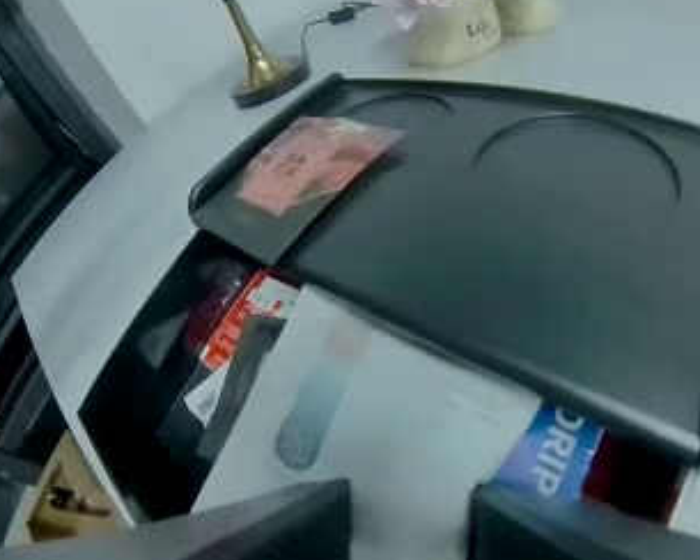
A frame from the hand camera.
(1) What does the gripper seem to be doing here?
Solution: It seems to be picking up or placing a white packet at the open compartment of a dark tray.
(2) Report the depth value at point <244, 522>. Use millimeters.
Solution: Roughly 71 millimetres.
(3) Estimate the camera's range to the white packet at pixel <389, 432>. Use millimeters.
Solution: Maybe 108 millimetres.
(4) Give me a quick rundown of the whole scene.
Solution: A dark tray unit with an open compartment full of packets sits on a white tabletop, with a pink packet lying on its upper surface. Two gripper jaws are at the bottom of the view, next to a large white packet. Behind the tray are a brass-coloured stand with a cord and some cream containers, one with a pink flower.
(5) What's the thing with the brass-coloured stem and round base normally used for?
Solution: Probably giving light, as it looks like a lamp base.
